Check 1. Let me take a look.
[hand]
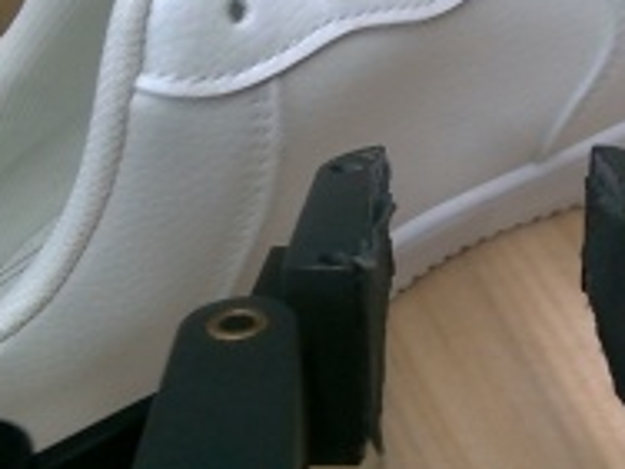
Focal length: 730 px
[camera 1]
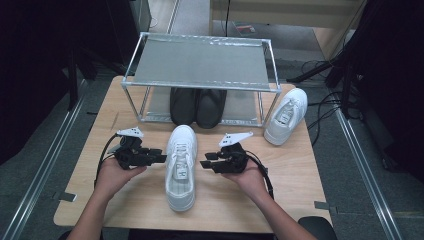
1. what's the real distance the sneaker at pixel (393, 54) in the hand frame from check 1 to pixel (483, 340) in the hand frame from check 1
Somewhere around 3.1 inches.
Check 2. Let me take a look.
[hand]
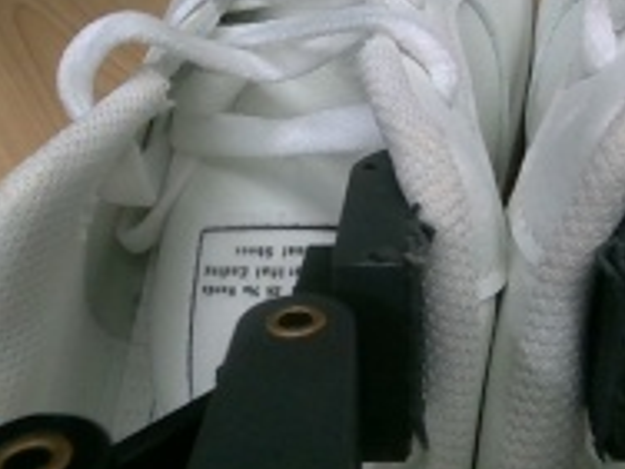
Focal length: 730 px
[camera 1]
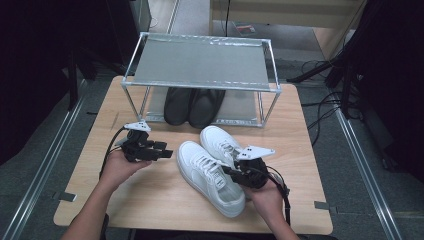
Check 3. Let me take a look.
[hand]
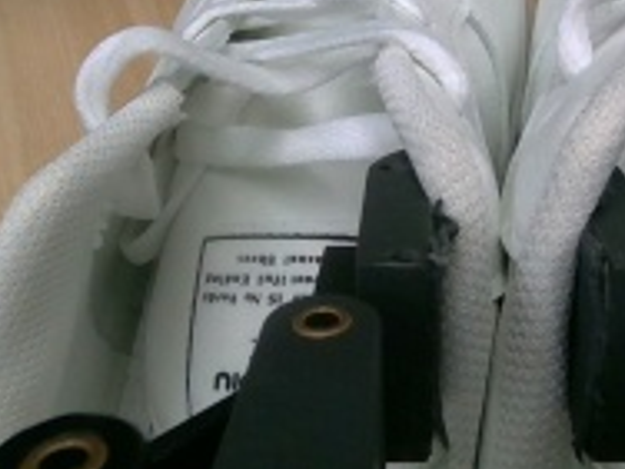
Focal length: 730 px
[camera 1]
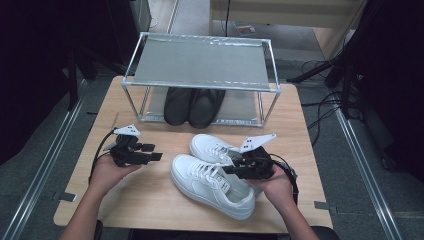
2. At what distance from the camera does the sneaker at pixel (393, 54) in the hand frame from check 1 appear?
Maybe 4.8 inches.
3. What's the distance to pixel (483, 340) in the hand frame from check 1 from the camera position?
Roughly 6.7 inches from the viewpoint.
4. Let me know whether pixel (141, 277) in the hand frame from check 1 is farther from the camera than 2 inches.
yes
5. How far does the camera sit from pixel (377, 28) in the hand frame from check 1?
That's 4.6 inches.
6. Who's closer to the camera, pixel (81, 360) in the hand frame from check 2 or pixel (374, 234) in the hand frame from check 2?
Pixel (374, 234) in the hand frame from check 2 is in front.
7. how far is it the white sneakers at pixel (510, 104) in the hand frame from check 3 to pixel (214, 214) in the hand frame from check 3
~2.8 inches
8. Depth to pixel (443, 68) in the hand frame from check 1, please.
That's 5.1 inches.
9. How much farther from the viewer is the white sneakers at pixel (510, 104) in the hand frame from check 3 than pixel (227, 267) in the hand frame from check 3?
The white sneakers at pixel (510, 104) in the hand frame from check 3 is farther by 0.8 inches.
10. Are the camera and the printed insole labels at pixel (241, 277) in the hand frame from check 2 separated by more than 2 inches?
yes
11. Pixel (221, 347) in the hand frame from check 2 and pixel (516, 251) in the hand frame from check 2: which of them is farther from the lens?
Pixel (221, 347) in the hand frame from check 2 lies farther out.
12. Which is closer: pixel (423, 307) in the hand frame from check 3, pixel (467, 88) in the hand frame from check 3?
Pixel (423, 307) in the hand frame from check 3 is in front.
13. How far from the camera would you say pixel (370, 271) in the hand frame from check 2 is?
Its depth is about 3.1 inches.
